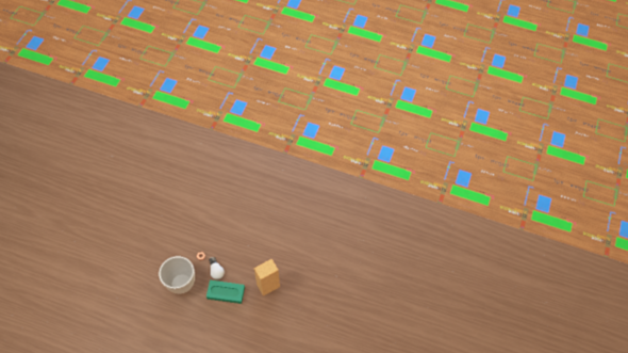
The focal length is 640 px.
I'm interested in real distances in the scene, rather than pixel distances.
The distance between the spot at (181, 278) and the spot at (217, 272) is 7 cm.
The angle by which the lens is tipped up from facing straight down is 31 degrees.
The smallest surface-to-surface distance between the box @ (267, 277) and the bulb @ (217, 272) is 6 cm.
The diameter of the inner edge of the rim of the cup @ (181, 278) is 5 cm.
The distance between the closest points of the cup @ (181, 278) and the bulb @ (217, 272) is 3 cm.
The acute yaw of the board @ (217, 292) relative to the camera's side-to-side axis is 8 degrees.
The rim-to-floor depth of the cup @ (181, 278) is 5 cm.
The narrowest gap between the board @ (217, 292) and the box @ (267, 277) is 2 cm.
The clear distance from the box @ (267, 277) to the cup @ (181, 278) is 10 cm.
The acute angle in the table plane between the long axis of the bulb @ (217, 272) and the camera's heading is 24 degrees.
